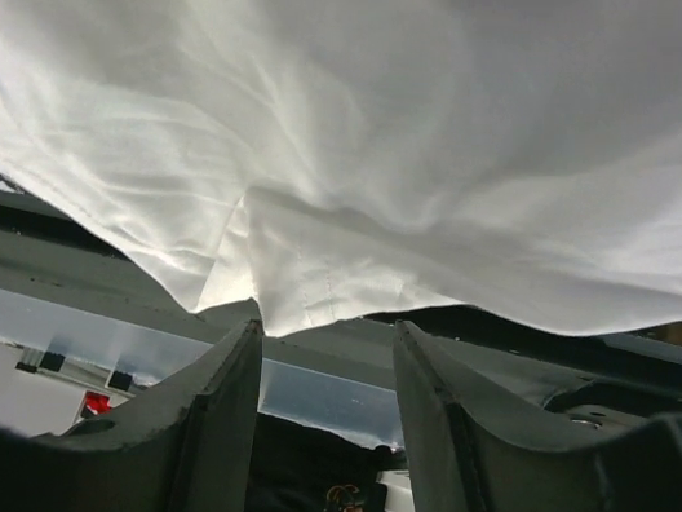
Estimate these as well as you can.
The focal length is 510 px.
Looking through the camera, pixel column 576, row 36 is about seven centimetres away.
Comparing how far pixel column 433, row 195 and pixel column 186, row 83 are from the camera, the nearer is pixel column 186, row 83.
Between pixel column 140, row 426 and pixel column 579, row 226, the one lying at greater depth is pixel column 579, row 226.
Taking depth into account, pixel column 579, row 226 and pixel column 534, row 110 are four centimetres apart.
